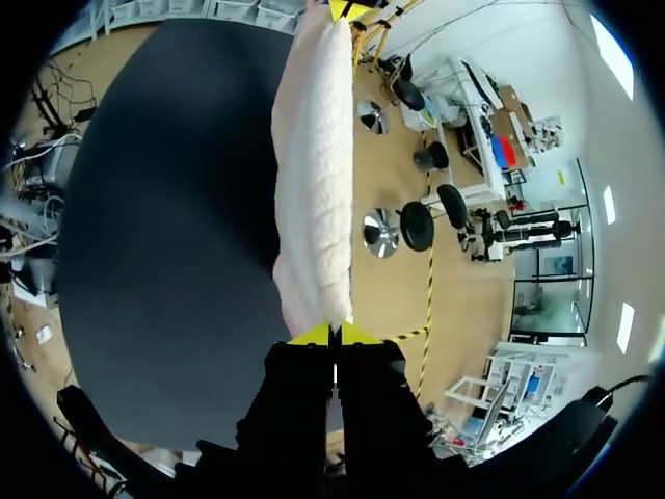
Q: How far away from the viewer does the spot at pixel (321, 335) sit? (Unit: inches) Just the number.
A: 3.8
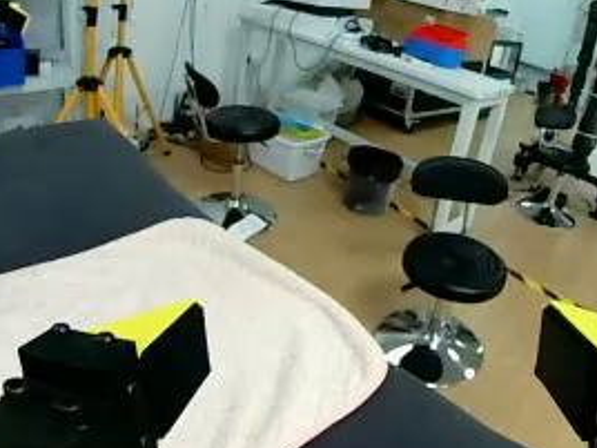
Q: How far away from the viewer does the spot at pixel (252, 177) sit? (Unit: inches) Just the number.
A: 97.6
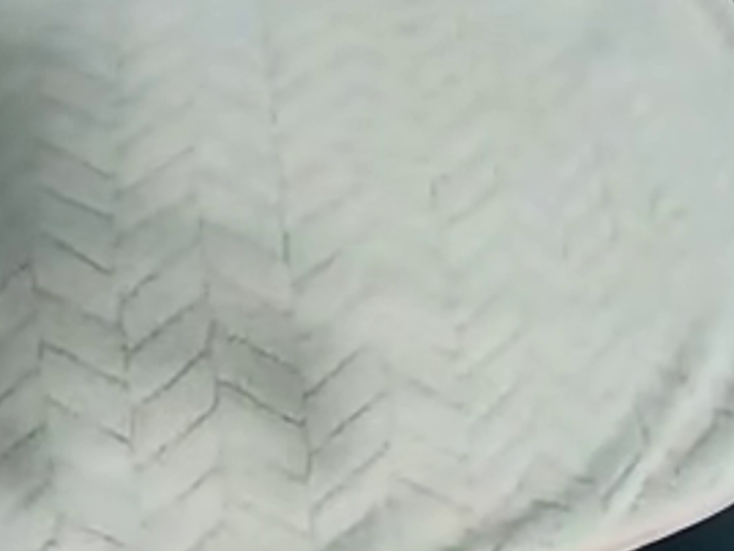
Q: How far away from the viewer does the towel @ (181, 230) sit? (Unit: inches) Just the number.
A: 6.7
